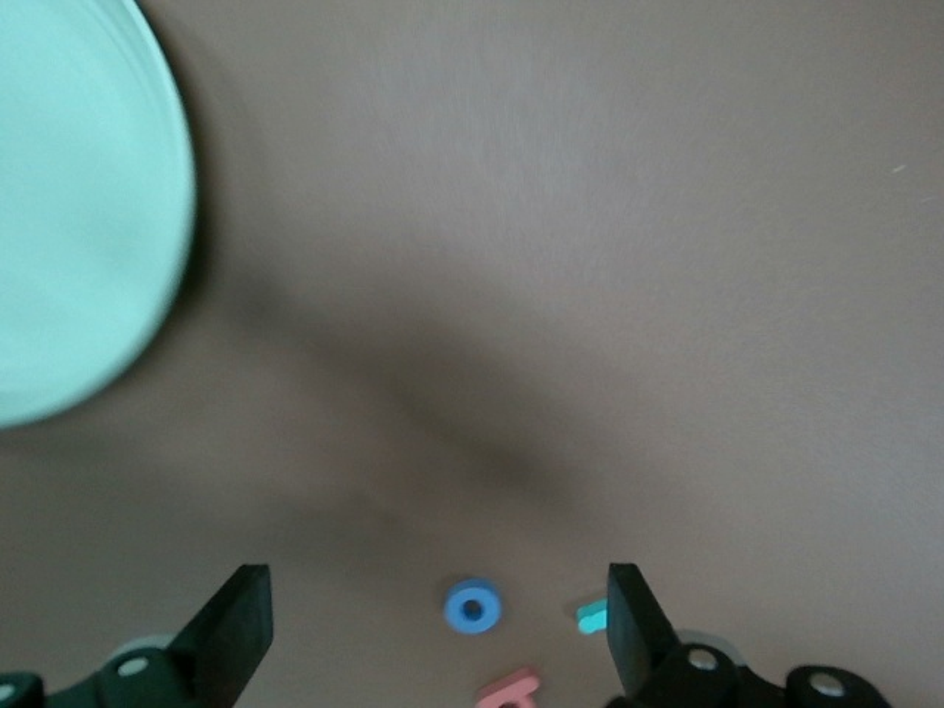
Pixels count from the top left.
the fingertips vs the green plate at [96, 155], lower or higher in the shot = Lower.
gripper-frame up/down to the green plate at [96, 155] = Up 13.6 cm.
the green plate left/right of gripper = Left.
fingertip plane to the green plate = 6.6 cm.
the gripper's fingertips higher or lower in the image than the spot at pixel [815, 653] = Higher.
